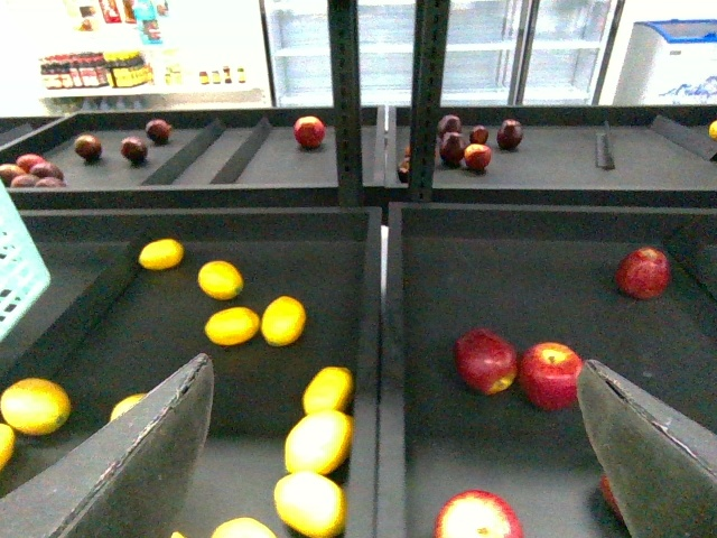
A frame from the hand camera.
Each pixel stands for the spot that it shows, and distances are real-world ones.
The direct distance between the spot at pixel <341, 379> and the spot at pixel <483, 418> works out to 19.2 cm.
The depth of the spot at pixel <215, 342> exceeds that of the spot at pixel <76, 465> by 64.4 cm.
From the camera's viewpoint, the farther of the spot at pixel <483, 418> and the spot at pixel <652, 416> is the spot at pixel <483, 418>.
